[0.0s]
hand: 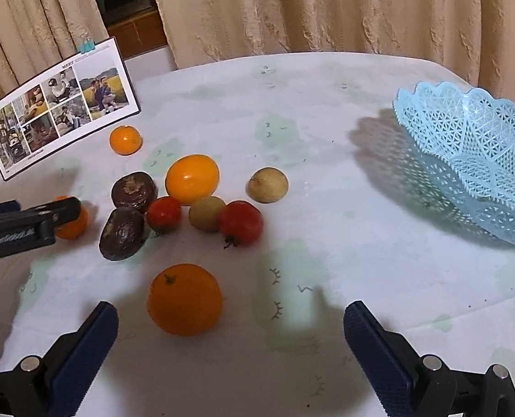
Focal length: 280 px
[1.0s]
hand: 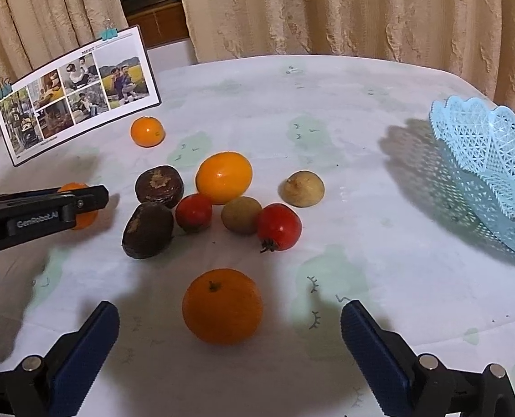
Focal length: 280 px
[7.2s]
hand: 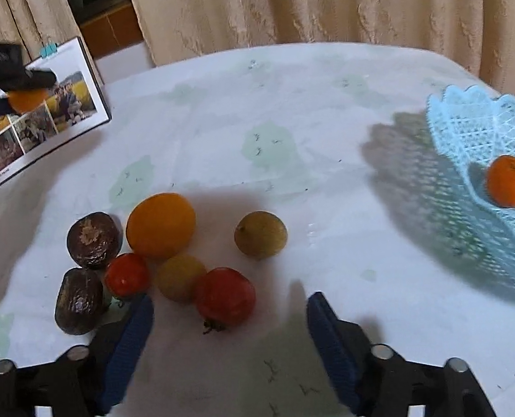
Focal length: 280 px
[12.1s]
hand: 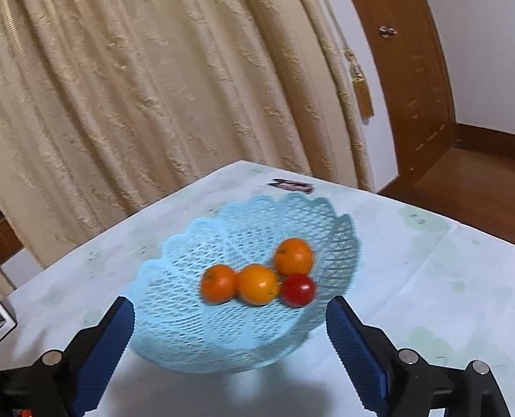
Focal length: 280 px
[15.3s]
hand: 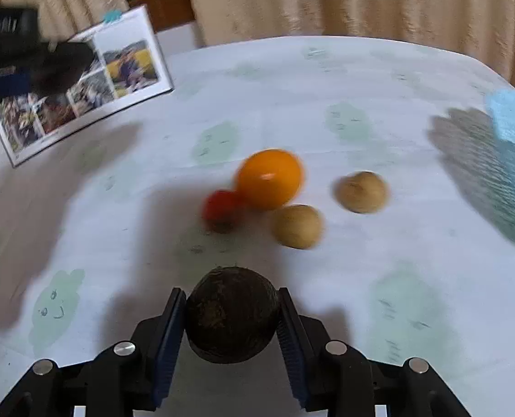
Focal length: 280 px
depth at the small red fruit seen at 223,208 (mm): 160
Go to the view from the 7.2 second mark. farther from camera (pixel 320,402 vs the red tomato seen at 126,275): red tomato seen at 126,275
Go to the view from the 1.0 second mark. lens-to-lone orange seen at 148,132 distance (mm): 287
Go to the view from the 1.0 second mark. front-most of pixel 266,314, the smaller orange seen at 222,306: smaller orange seen at 222,306
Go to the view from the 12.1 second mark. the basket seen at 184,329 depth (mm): 236
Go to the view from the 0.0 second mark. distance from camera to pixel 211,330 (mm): 142
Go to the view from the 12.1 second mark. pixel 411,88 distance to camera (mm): 1401
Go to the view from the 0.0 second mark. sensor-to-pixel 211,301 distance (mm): 130
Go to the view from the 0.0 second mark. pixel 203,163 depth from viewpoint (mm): 209
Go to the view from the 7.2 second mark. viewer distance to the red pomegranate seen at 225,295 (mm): 120
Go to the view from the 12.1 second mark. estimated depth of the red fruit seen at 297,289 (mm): 220
